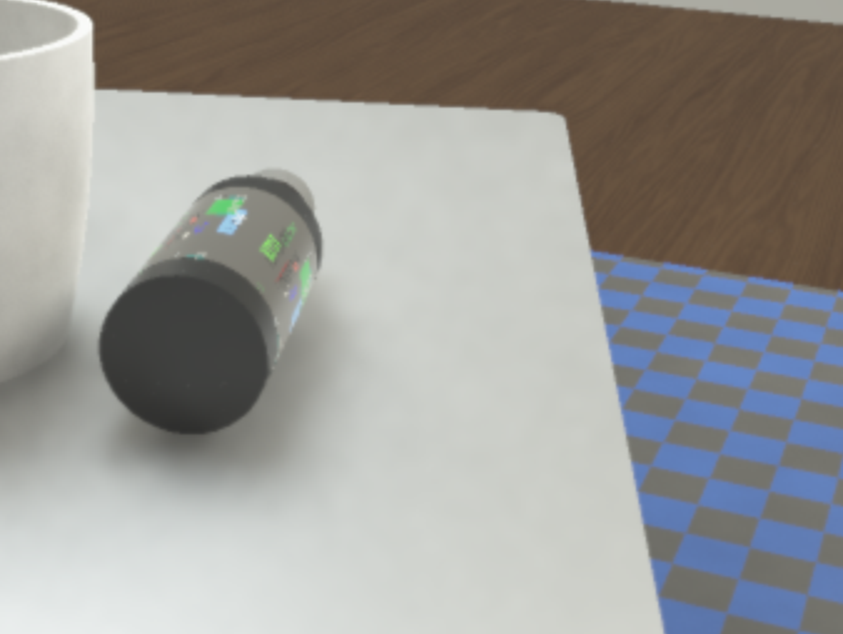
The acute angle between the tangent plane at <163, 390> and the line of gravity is 0°.
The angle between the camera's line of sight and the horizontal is 22°.
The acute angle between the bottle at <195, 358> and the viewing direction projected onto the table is 4°.
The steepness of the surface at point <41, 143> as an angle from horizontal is 88°.
